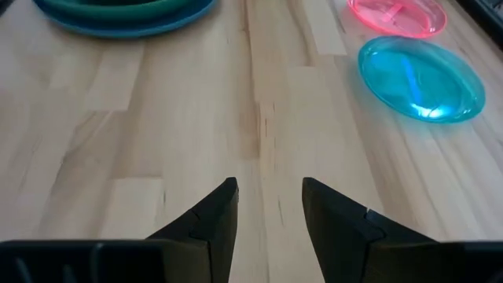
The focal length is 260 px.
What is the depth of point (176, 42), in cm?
34.1
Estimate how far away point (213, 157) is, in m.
0.25
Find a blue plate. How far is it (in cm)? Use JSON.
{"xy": [418, 77], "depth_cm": 33.9}
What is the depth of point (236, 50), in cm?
34.2
